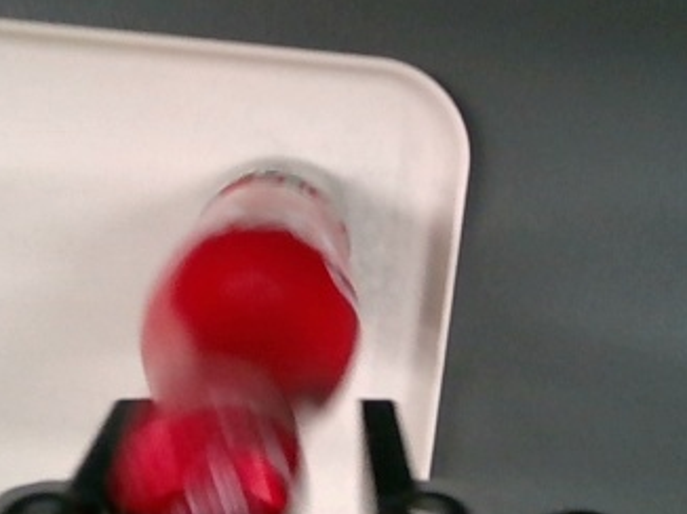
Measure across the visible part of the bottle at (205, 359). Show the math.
Real size: about 4.2 cm
Endpoints: (141, 332), (315, 406)
Size in the image = sqrt((315 - 141)^2 + (406 - 332)^2) = 189 px
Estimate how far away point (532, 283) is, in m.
0.30
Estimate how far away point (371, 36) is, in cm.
29.4
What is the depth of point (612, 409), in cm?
30.1
